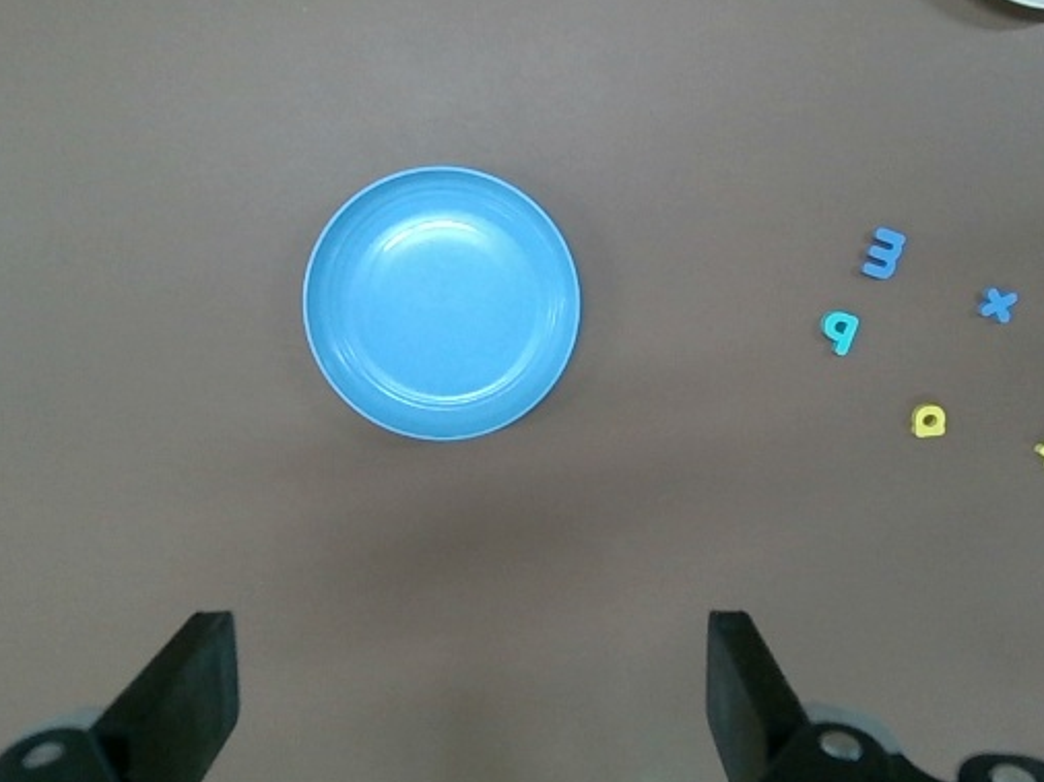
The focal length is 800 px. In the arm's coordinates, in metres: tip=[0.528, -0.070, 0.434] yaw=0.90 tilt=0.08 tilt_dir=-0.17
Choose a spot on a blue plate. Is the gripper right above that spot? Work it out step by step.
Blue plate: pixel (442, 298)
Spot straight below the gripper: (487, 318)
Offset right in the picture ~ -0.032 m
Offset up in the picture ~ 0.016 m
Picture right, in the arm's axes = (cos(yaw), sin(yaw)) = (cos(0.90), sin(0.90)) = (0.622, 0.783)
Picture up, in the arm's axes = (-sin(yaw), cos(yaw)) = (-0.783, 0.622)
Move = offset right * picture right + offset up * picture up = -0.032 * (0.622, 0.783) + 0.016 * (-0.783, 0.622) = (-0.032, -0.015) m
Target = tip + move = (0.528, -0.070) + (-0.032, -0.015) = (0.496, -0.085) m
Distance to move = sqrt((-0.032)**2 + (-0.015)**2) = 0.035 m
Lined up (within 0.02 m)? 0.035 >= 0.02, so no
